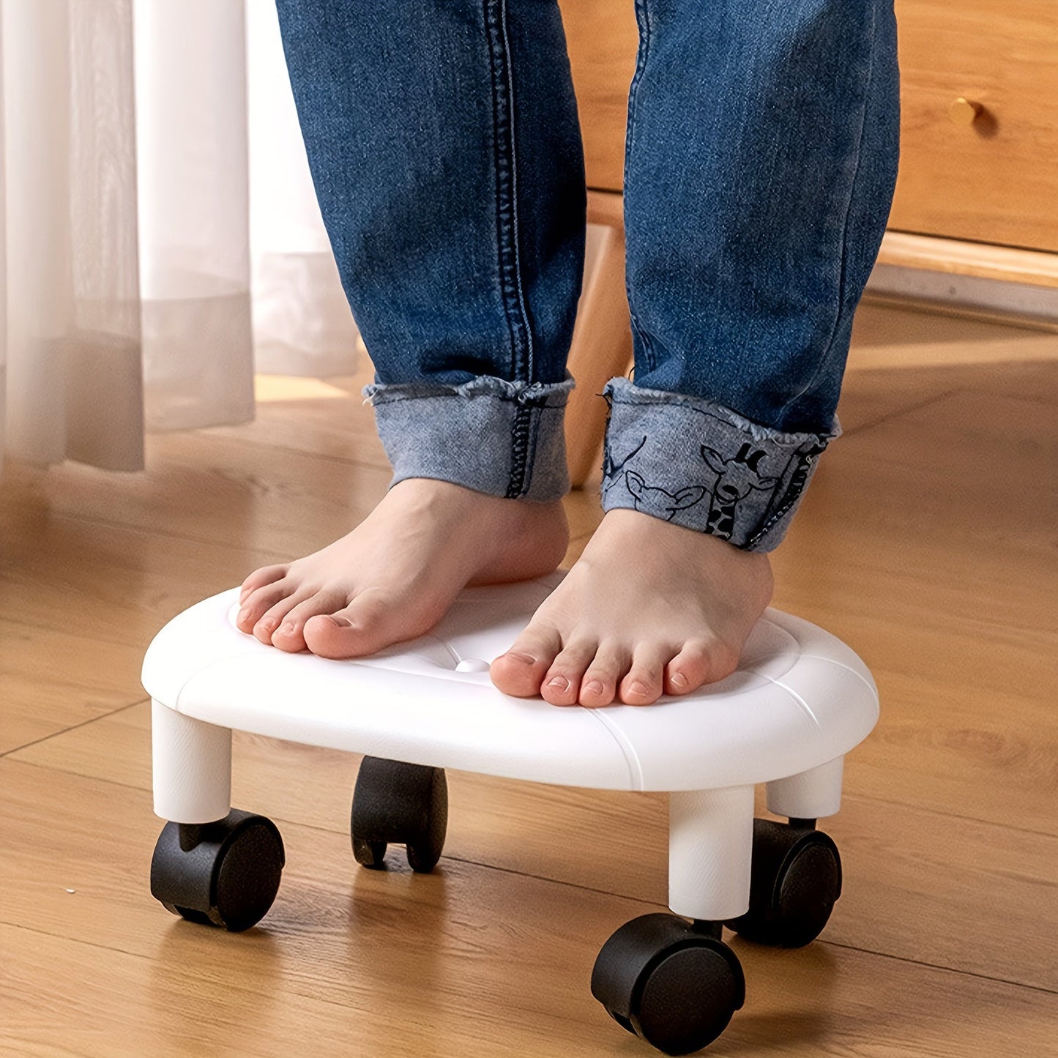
Relative to the camera, the rolled denim cuff at [706, 466] sits at a depth of 106.7 cm.
At full length, the stool seat measures close to 28.3 cm.
A gripper closing on the black caster wheel at [219, 870] needs an opening of about 5.5 cm.
The span of the white stool leg at [710, 851] from edge to edge is 3.2 cm.
Looking through the camera, the white stool leg at [710, 851] is about 99.3 cm away.
The segment joining the rolled denim cuff at [706, 466] and the black caster wheel at [219, 870] has a length of 25.7 cm.
